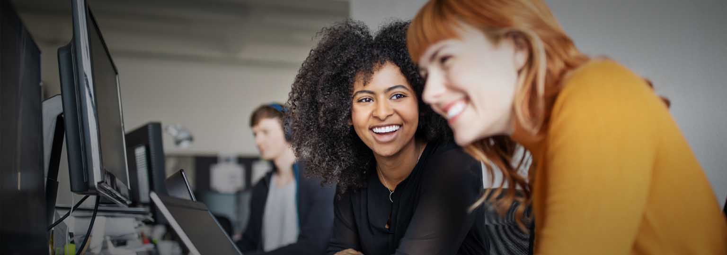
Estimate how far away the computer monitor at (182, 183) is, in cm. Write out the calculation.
Edge pixels: (180, 169), (193, 201)
True size ≈ 9.4 cm
Apparent size = √((193 - 180)² + (201 - 169)²) = 35 px
Focal length ≈ 570 px
Depth = focal length · true size / apparent size = 570 · 9.4 / 35 = 153.1 cm
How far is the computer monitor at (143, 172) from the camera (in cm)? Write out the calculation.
Edge pixels: (146, 123), (155, 222)
True size ≈ 33.7 cm
Apparent size = √((155 - 146)² + (222 - 123)²) = 99 px
Depth = focal length · true size / apparent size = 570 · 33.7 / 99 = 194.0 cm
